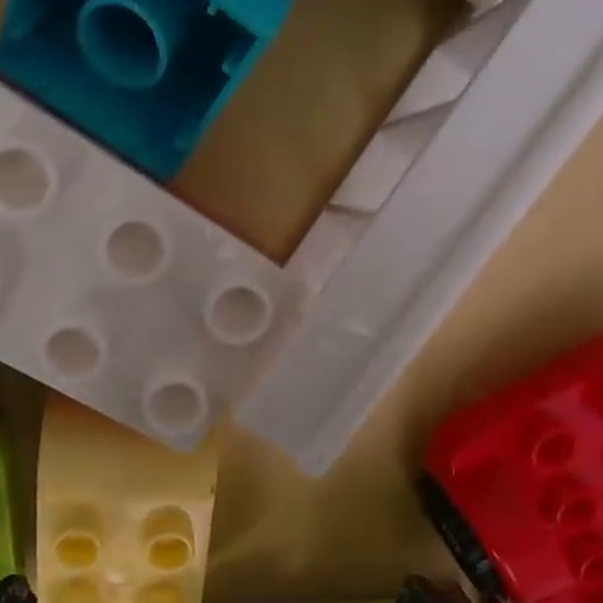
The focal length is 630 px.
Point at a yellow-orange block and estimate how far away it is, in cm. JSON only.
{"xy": [123, 503], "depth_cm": 11.5}
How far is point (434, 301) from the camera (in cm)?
8.2
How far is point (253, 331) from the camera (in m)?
0.088
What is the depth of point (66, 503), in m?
0.114
